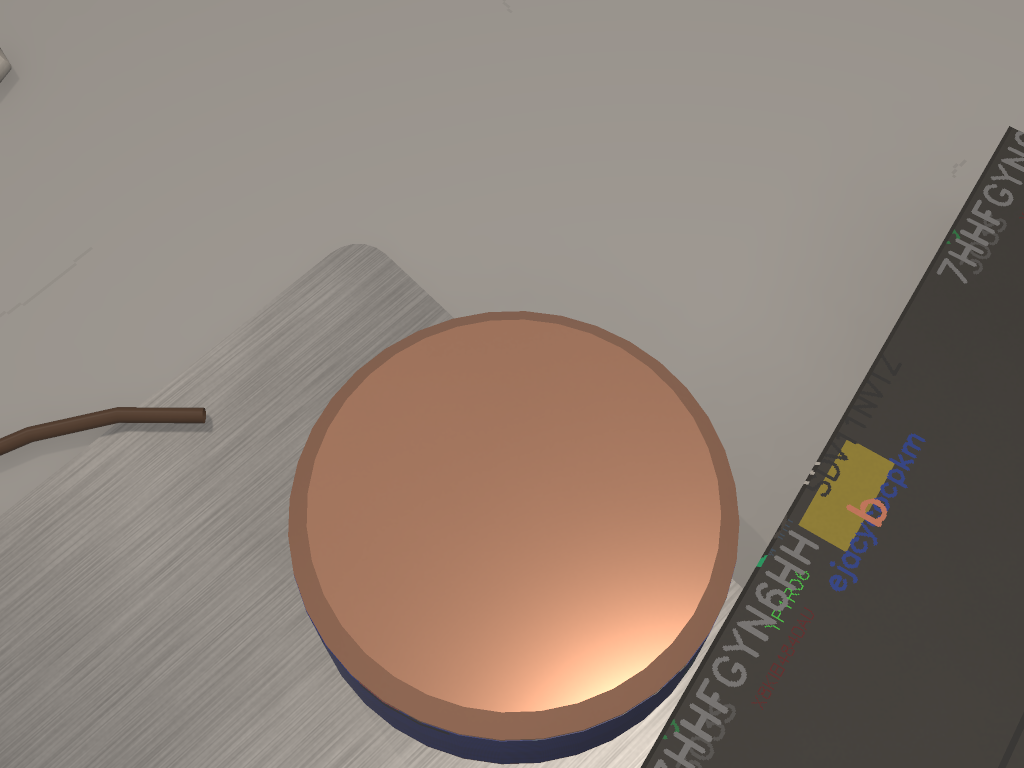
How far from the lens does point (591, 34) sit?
339 millimetres

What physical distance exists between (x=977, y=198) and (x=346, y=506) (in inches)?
5.76

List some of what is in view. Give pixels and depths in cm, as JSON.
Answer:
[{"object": "can", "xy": [513, 535], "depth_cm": 24.6}]

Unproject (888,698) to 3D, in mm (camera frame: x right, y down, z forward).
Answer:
(67, 56, 237)

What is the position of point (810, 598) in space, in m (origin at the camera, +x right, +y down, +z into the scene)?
(0.055, 0.039, 0.245)

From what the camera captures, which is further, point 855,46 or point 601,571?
point 855,46

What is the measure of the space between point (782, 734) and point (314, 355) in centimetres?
13.2

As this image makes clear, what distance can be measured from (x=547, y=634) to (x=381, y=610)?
3.0 cm

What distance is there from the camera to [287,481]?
11.32 inches

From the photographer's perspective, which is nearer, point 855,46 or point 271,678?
point 271,678

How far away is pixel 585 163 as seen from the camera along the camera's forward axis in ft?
1.06

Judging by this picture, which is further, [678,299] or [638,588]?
[678,299]

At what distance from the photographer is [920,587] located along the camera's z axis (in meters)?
0.25

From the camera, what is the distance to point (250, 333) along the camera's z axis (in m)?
0.30

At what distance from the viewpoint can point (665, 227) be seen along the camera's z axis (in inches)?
12.42

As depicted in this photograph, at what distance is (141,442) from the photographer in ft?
0.96

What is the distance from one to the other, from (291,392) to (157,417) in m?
0.03

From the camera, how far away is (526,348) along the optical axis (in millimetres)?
262
